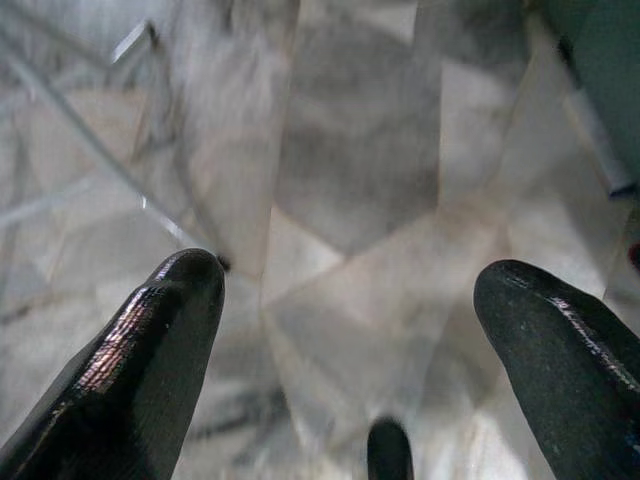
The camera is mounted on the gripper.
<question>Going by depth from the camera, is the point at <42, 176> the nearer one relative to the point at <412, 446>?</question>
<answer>Nope</answer>
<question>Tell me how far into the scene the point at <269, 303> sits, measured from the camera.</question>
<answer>~0.709 meters</answer>
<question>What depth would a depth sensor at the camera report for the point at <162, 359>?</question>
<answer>~0.065 meters</answer>
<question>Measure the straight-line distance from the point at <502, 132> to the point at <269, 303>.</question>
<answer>~0.551 meters</answer>
